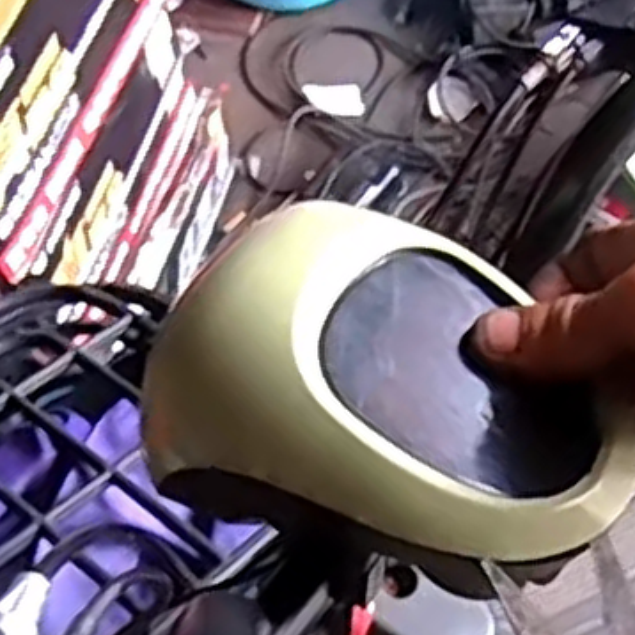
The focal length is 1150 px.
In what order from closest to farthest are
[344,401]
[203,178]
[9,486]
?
1. [344,401]
2. [9,486]
3. [203,178]

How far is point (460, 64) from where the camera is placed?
1565 mm

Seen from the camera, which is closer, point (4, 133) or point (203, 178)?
point (4, 133)

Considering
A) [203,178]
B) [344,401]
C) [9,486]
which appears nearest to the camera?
[344,401]

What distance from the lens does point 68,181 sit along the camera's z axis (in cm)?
113.9

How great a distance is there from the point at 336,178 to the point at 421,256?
112.2cm

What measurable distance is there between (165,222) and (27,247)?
28.0 cm

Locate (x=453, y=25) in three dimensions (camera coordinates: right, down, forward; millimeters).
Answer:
(189, -402, 1591)

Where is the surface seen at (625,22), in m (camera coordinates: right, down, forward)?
(0.119, -0.114, 0.441)

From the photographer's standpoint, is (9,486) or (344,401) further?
(9,486)

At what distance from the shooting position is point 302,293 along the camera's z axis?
34.6 centimetres

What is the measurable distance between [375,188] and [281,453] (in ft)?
3.84

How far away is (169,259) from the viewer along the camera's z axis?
1368 mm

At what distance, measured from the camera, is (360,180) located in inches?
58.34

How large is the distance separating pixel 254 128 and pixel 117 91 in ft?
1.36

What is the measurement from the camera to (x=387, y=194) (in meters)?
1.50

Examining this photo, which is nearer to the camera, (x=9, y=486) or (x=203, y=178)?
(x=9, y=486)

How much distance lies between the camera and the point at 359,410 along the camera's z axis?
33.1 cm

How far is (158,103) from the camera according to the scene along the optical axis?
131.7 centimetres

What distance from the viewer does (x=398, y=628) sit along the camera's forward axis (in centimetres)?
43.3

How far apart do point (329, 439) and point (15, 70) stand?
0.76 meters

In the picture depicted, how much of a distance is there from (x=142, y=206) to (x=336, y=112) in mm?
365

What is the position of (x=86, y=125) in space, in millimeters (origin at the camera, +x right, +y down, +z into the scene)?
(-223, -186, 1146)
